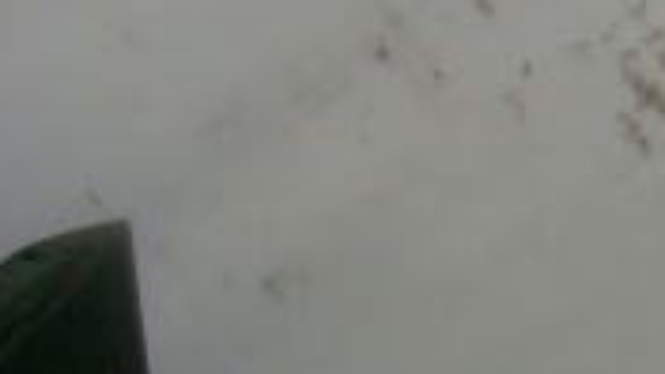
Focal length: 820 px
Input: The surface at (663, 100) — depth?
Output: That's 23.3 centimetres.
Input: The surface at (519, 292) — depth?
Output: That's 24.5 centimetres.
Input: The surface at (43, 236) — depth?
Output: That's 24.7 centimetres.
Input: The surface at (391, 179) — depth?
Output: That's 24.0 centimetres.
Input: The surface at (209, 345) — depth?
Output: That's 25.1 centimetres.
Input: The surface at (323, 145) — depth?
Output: That's 23.9 centimetres.
